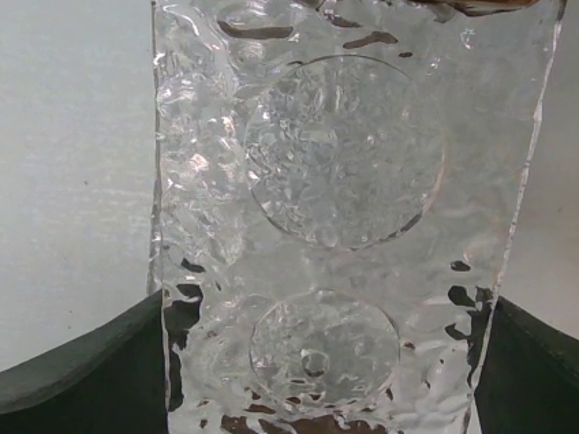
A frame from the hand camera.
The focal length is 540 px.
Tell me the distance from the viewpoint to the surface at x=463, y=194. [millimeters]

112 mm

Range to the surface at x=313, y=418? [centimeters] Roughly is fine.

13 cm

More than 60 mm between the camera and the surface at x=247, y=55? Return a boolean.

true

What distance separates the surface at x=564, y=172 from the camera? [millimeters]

193 mm

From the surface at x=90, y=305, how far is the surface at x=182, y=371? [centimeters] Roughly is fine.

10 cm

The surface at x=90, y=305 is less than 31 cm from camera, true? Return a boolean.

true

